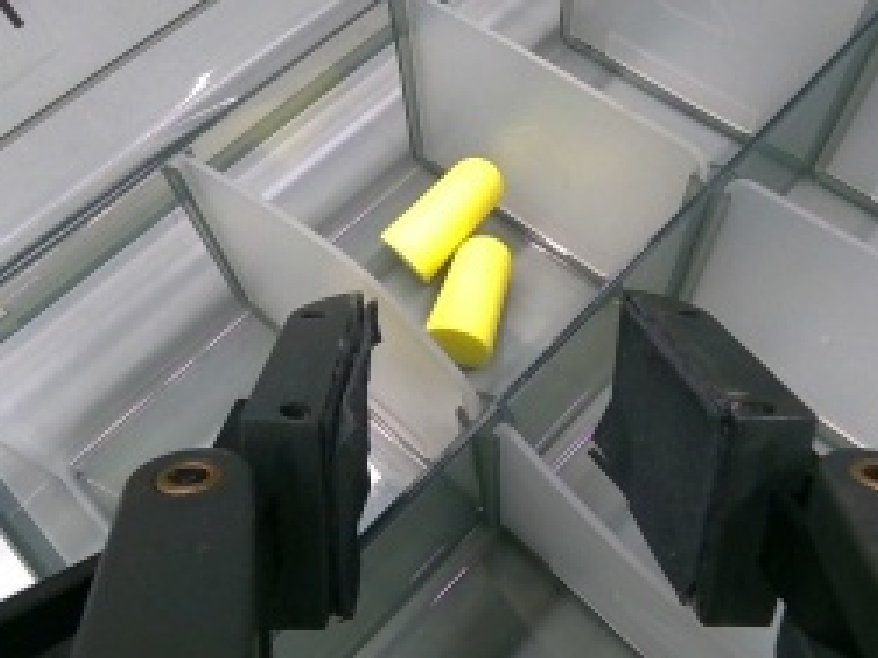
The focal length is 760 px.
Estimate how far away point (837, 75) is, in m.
0.12
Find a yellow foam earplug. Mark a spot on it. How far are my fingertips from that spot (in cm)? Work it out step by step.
Where the fingertips would meet: pixel (508, 370), depth ≈ 11.2 cm
Yellow foam earplug: pixel (452, 208), depth ≈ 13.9 cm
Forward = object depth − fingertip depth = 13.9 − 11.2 = 2.7 cm
Right of the fingertips ≈ -0.8 cm
Down from the fingertips ≈ -2.9 cm
Straight-line distance = √(forward² + right² + down²) = √(2.7² + (-0.8)² + (-2.9)²) = 4.0 cm
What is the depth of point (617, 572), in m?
0.09
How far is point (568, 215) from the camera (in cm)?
13.9
